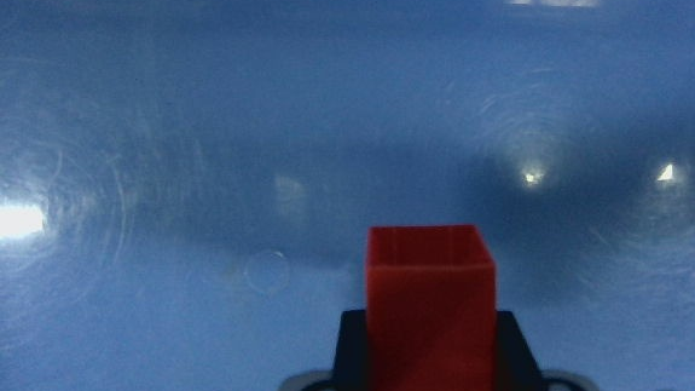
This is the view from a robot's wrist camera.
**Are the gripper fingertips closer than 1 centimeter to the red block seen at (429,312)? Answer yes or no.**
No.

